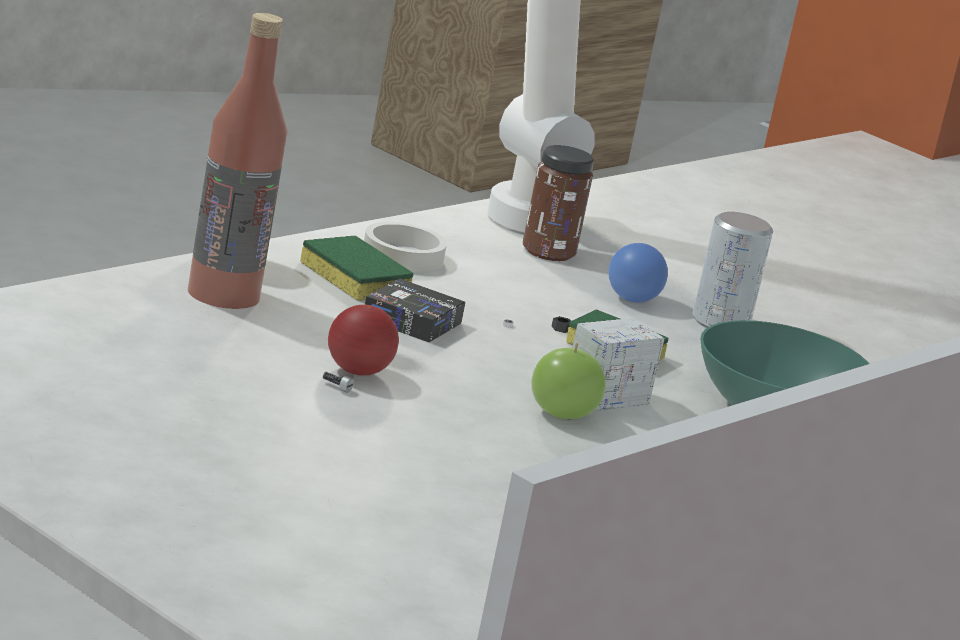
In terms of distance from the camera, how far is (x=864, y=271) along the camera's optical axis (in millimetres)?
3130

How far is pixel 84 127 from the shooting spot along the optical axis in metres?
5.516

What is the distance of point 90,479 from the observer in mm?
2233

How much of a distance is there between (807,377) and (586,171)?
38.6cm

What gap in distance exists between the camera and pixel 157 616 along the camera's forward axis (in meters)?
2.044

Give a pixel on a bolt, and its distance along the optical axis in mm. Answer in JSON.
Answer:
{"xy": [342, 382], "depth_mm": 2499}

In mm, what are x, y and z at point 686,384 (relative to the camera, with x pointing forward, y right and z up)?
(2688, 215, -67)

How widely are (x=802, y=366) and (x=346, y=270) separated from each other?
49.3 cm

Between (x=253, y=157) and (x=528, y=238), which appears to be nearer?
(x=253, y=157)

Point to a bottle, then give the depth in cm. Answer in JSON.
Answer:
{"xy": [241, 180], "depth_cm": 259.7}

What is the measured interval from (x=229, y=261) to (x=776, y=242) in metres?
0.824

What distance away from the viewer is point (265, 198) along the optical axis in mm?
2616

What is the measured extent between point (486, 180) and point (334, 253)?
2.843 meters

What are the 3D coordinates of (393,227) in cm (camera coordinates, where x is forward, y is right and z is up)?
(290.6, -9.8, 10.4)

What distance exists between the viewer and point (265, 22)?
2.560 m

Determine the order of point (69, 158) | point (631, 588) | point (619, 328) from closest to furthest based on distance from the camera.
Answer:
1. point (631, 588)
2. point (619, 328)
3. point (69, 158)

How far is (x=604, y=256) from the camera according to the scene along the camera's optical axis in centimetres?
300.7

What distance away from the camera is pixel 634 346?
2.572 metres

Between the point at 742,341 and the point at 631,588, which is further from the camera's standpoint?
the point at 742,341
